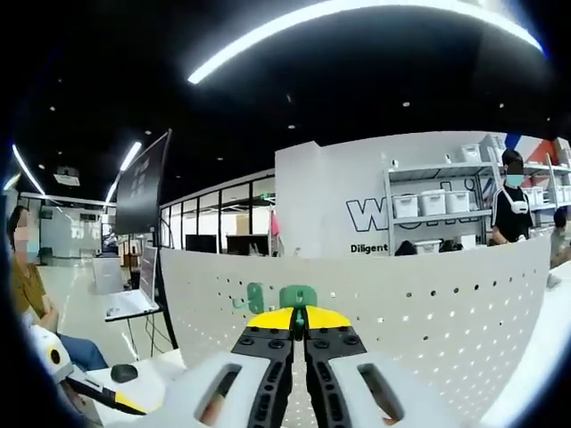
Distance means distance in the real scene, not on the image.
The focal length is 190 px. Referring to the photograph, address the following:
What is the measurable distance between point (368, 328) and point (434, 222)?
2.497 metres

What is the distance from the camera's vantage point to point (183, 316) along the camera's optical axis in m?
0.324

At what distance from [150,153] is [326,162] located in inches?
101.38

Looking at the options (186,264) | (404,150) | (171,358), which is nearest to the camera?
(186,264)

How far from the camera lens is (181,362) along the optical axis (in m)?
0.376

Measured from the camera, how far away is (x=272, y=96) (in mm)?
1989

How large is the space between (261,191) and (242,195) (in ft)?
1.821

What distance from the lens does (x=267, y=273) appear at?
0.220m

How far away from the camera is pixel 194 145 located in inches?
111.09

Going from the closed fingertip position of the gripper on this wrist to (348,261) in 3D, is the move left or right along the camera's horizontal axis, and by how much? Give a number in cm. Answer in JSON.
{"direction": "right", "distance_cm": 4.0}

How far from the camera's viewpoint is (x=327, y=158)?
281.1 centimetres

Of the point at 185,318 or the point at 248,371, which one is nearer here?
the point at 248,371

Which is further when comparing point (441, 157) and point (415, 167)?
point (441, 157)

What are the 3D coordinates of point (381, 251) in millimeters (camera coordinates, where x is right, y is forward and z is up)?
(1156, 2352, -428)

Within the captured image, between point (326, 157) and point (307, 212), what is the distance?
3.066ft

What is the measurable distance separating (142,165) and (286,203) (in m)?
2.371

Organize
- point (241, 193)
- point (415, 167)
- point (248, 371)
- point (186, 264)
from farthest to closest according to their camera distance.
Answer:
point (241, 193) > point (415, 167) > point (186, 264) > point (248, 371)

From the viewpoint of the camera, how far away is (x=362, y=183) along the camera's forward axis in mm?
2537

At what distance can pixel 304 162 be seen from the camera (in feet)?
9.250

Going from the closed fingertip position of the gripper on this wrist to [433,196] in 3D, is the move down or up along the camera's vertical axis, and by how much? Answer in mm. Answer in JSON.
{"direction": "up", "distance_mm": 295}

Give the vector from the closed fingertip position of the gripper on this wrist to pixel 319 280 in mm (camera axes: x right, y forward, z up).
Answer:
(14, 62, -9)

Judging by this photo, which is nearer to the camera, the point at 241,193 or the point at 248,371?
the point at 248,371

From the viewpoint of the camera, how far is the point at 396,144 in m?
2.313

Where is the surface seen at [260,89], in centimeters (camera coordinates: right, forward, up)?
(-42.9, 184.3, 155.4)

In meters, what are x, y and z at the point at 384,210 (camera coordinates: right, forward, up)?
(1.201, 2.383, 0.116)

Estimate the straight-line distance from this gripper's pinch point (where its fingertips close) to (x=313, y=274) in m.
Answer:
0.066

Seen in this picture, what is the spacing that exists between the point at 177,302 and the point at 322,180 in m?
2.606
